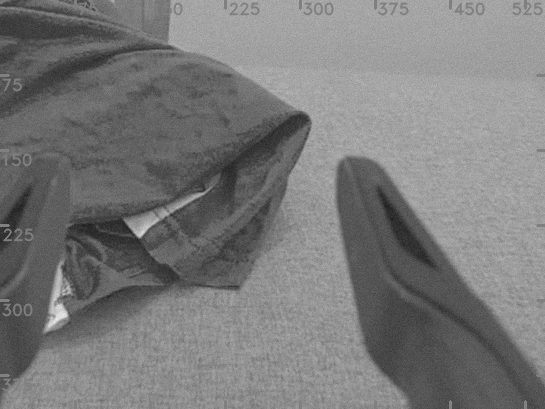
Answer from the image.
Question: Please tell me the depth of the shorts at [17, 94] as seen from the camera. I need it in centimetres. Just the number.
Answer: 28.2

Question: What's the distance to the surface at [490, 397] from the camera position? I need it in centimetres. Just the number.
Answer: 7.1

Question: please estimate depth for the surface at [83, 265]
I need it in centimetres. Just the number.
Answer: 25.2

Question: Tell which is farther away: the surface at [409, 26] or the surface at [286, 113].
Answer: surface at [409, 26]

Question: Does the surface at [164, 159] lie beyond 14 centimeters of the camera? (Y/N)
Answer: Y

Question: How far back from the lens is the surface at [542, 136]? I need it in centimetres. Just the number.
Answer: 40.5

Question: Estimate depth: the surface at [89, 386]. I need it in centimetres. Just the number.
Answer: 22.6

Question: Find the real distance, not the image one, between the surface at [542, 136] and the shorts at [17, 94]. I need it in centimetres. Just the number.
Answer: 29.4

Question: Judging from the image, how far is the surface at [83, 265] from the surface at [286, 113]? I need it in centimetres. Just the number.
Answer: 9.9

